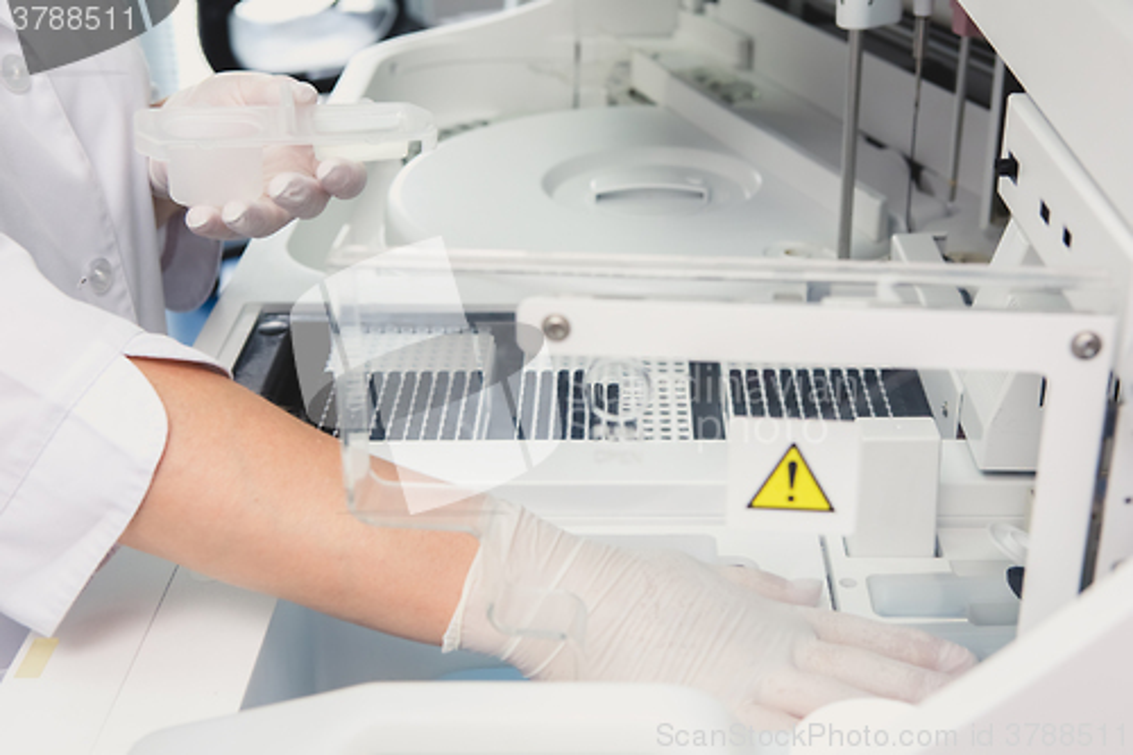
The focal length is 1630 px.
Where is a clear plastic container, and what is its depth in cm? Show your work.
Position in the image: (250, 130)
Opposite edges: (141, 153), (433, 125)
Apparent size = √((433 − 141)² + (153 − 125)²) = 293 px
True size ≈ 15.4 cm
Depth = focal length × true size ÷ apparent size = 1630 × 15.4 ÷ 293 = 85.7 cm
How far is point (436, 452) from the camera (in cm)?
73.5
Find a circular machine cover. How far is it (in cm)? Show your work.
Position in the image: (601, 189)
Opposite edges: (397, 180), (832, 216)
Apparent size = √((832 − 397)² + (216 − 180)²) = 436 px
True size ≈ 35.6 cm
Depth = focal length × true size ÷ apparent size = 1630 × 35.6 ÷ 436 = 133.1 cm
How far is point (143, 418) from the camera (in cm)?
76.4
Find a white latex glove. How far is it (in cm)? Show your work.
Position in the image: (689, 629)
Opposite edges: (467, 583), (970, 665)
Apparent size = √((970 − 467)² + (665 − 583)²) = 510 px
True size ≈ 23.8 cm
Depth = focal length × true size ÷ apparent size = 1630 × 23.8 ÷ 510 = 76.1 cm
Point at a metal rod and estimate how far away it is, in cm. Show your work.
Position in the image: (850, 143)
Opposite edges: (844, 257), (857, 30)
Apparent size = √((857 − 844)² + (257 − 30)²) = 227 px
True size ≈ 13.8 cm
Depth = focal length × true size ÷ apparent size = 1630 × 13.8 ÷ 227 = 99.1 cm
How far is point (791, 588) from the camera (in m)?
0.80
